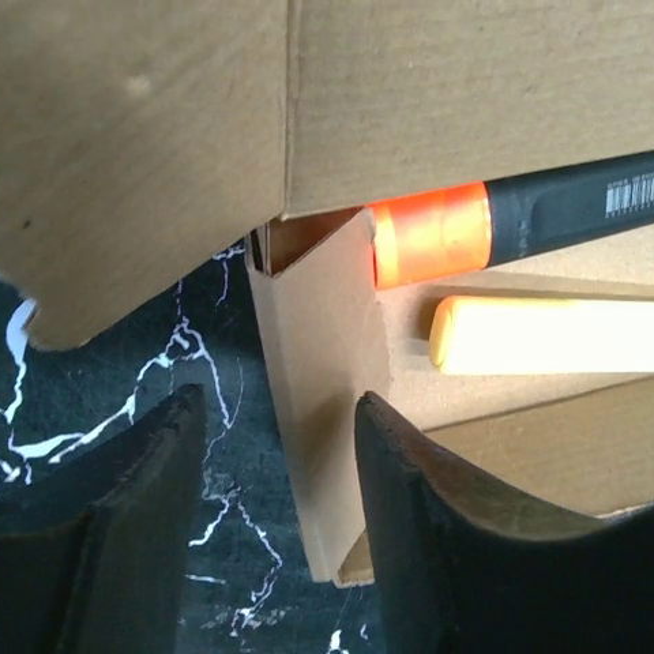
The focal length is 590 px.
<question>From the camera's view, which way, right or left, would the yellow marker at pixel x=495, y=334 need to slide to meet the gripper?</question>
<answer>left</answer>
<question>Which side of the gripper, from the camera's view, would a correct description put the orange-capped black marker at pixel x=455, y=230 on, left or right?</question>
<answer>right</answer>
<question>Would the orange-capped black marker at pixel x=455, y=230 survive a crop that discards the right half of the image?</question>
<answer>no</answer>
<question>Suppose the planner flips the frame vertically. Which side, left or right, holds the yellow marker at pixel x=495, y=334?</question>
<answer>right</answer>
